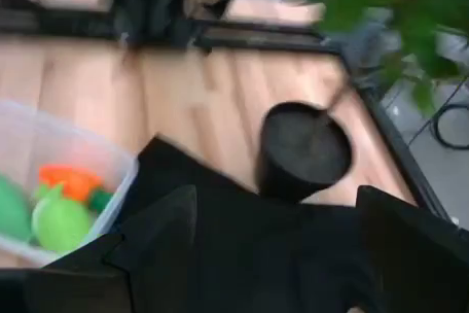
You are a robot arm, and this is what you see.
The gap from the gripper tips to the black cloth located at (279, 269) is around 0.308 m.
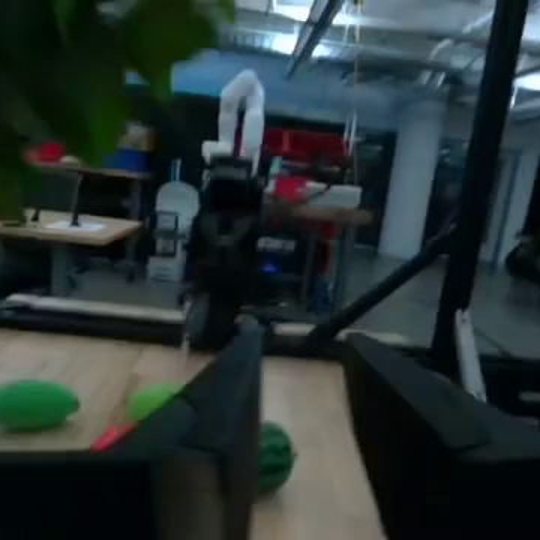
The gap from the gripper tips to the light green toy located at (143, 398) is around 0.441 m.
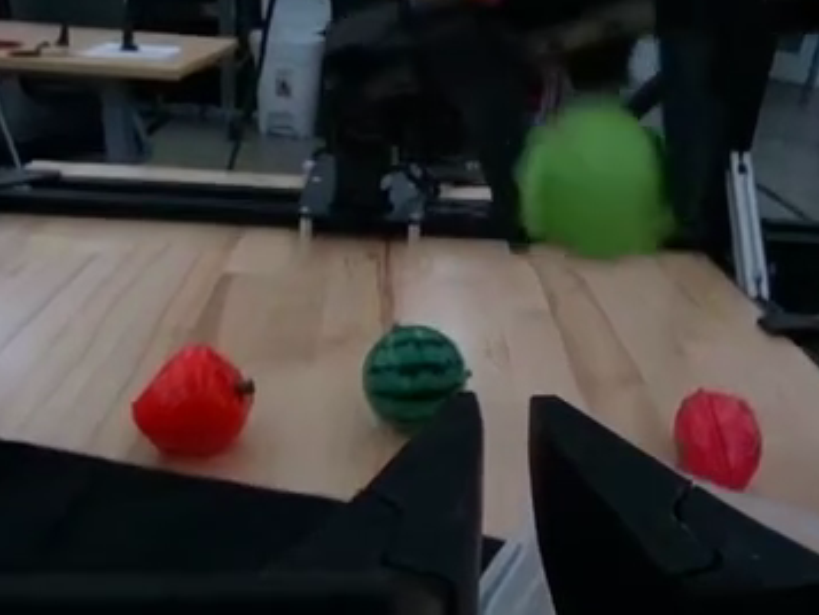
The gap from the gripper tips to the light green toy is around 0.127 m.
